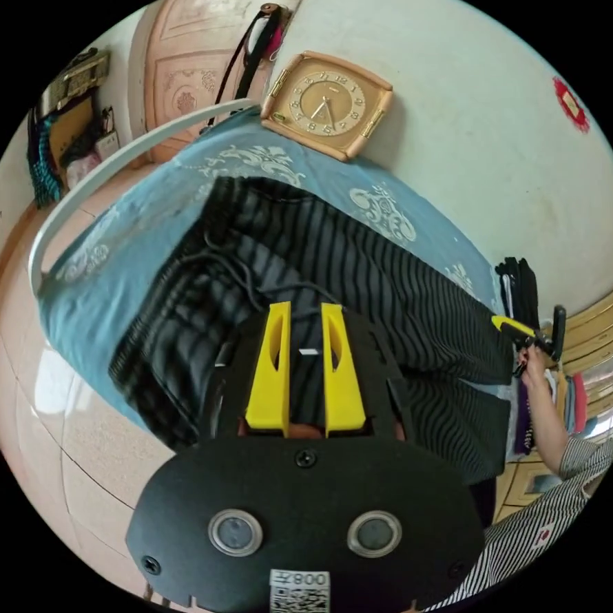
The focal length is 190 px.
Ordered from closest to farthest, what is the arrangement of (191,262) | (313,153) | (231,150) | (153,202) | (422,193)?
(191,262)
(153,202)
(231,150)
(313,153)
(422,193)

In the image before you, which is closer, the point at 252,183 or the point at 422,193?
the point at 252,183

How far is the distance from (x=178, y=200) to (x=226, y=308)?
1.027 feet

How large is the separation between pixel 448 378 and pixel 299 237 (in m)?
0.476

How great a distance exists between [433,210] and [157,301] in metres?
1.074

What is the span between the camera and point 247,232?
31.7 centimetres

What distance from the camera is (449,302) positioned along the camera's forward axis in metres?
0.472

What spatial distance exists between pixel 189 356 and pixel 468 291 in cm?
89.0

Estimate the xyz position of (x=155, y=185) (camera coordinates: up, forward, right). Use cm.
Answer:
(30.1, 33.1, -36.9)

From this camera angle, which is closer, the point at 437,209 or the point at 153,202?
the point at 153,202

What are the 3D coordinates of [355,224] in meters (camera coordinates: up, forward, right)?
(0.190, 0.421, 0.113)

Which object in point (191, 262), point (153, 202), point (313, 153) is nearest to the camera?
point (191, 262)

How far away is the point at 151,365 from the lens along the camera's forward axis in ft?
0.647

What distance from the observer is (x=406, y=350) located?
33.4 cm

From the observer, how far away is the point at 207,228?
0.280 m

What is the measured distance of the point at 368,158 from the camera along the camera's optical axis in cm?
71.3

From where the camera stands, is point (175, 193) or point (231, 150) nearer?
point (175, 193)

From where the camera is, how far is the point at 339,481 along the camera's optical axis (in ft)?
0.132

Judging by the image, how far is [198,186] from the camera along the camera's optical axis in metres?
0.373

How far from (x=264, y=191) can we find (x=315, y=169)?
31.5 centimetres

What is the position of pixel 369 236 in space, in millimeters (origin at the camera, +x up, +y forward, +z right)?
(168, 435, 151)

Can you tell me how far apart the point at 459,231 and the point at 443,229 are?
22.8 cm

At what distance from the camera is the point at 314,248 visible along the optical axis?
1.175ft
